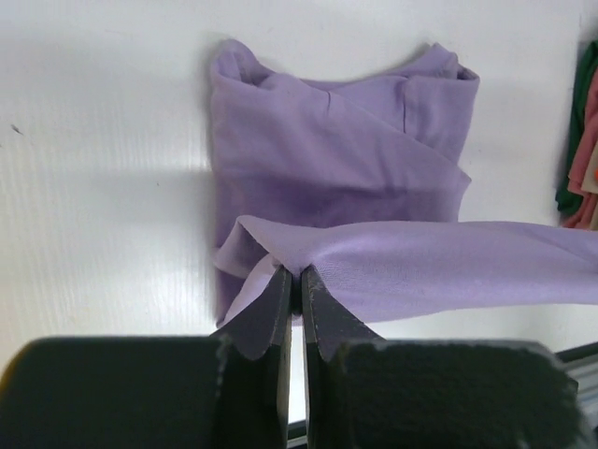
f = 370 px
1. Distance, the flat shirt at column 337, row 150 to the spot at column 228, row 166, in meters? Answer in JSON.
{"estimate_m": 0.093}
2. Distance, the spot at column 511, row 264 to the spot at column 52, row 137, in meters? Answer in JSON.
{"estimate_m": 0.317}
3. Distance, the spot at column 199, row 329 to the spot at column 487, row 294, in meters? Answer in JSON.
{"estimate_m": 0.222}
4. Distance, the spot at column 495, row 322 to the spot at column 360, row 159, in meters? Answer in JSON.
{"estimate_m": 0.280}
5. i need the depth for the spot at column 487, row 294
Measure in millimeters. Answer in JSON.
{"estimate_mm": 238}
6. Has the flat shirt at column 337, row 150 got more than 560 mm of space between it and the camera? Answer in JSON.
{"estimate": false}
